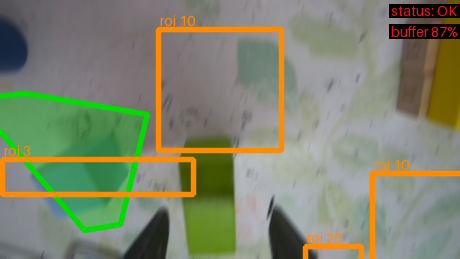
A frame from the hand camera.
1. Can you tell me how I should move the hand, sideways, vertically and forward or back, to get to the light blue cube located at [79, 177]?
7.4 centimeters to the left, 1.4 centimeters up and 1.6 centimeters forward
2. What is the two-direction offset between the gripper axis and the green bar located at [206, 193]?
0.7 centimeters to the left and 0.2 centimeters up
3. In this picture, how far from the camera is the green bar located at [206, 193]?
10.7 centimeters
